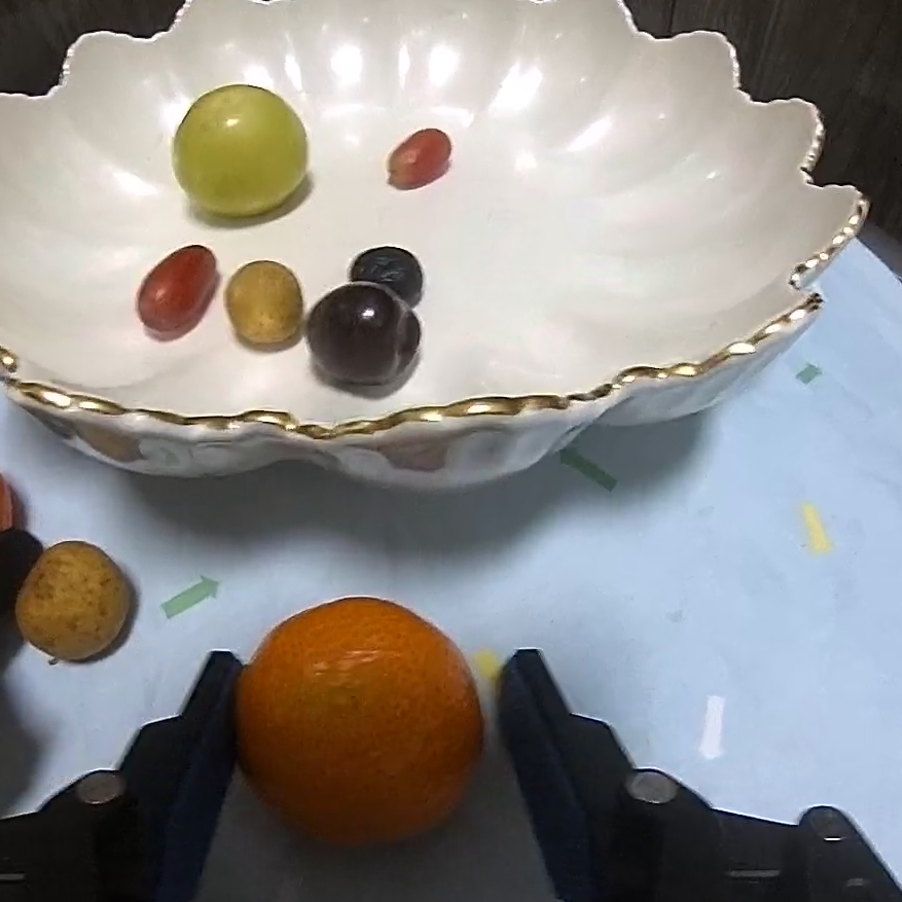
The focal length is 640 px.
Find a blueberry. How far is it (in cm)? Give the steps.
Location: (389, 266)
Edge pixels: (359, 255), (423, 285)
Apparent size = √((423 − 359)² + (285 − 255)²) = 71 px
True size ≈ 2.0 cm
Distance = focal length × true size / apparent size = 640 × 2.0 / 71 = 18.0 cm
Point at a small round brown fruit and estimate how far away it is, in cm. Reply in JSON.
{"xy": [74, 597], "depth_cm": 12.4}
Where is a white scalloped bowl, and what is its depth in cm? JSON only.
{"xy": [622, 239], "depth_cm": 18.8}
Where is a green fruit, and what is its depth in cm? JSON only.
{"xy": [240, 141], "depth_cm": 17.8}
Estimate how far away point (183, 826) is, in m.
0.077
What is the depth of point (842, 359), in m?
0.167
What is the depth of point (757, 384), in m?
0.164
